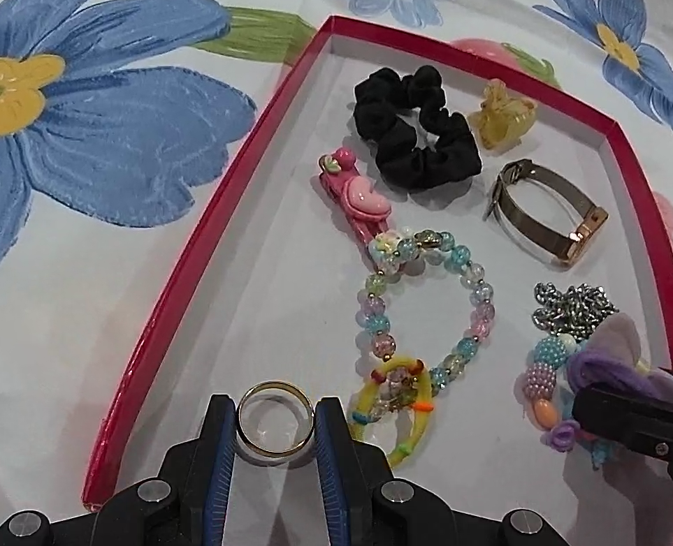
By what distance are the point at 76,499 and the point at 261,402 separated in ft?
0.207

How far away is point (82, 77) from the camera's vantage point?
178 mm

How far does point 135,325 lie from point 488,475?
0.414 ft

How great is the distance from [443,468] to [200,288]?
9.9cm

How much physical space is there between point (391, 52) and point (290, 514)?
262 millimetres

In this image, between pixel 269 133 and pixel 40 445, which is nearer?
pixel 40 445

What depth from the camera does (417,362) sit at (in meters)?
0.127

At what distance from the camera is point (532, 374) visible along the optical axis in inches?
5.88

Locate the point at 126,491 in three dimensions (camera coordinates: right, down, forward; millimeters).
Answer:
(-40, 43, 69)

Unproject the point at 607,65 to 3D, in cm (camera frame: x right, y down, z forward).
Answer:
(28.4, -21.2, 34.0)

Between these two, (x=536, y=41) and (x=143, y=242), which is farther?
(x=536, y=41)

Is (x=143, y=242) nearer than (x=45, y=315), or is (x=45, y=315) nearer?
(x=45, y=315)

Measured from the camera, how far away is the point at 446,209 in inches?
7.47

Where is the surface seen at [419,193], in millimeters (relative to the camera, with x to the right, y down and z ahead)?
(38, -36, 191)

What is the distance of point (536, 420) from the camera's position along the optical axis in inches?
5.56

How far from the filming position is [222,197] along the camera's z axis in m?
0.143

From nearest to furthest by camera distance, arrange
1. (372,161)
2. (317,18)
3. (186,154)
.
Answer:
(186,154), (372,161), (317,18)

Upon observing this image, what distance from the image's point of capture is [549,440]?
138 millimetres

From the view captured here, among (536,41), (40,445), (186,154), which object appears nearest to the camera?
(40,445)

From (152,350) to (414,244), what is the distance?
0.102m

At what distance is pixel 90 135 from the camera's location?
160mm

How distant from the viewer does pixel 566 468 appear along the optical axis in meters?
0.133

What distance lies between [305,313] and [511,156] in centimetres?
16.3
